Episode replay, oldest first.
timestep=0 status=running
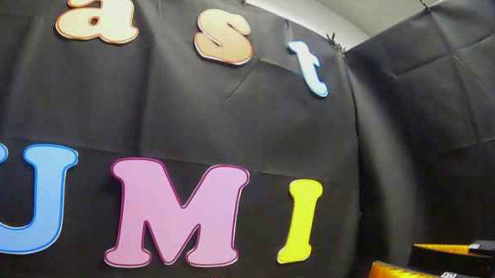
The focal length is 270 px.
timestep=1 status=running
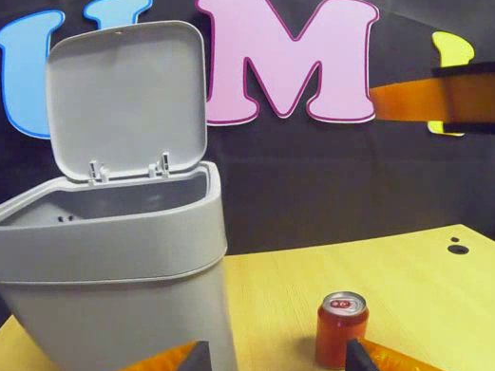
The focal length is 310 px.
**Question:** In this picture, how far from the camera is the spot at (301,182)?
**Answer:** Around 24.7 inches

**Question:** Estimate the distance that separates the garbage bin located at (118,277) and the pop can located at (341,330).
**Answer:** Around 10.5 inches

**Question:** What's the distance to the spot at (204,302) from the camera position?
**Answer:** Around 7.9 inches

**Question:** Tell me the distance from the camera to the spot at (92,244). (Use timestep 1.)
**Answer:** Around 6.6 inches

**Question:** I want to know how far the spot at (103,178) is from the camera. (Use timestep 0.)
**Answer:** Around 20.7 inches

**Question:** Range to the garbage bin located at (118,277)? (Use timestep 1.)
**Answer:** Around 7.0 inches

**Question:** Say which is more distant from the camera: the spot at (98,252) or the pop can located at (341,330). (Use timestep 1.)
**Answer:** The pop can located at (341,330)

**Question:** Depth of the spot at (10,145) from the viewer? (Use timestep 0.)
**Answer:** Around 16.4 inches

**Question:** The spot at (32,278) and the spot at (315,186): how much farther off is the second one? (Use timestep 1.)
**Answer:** Around 18.2 inches

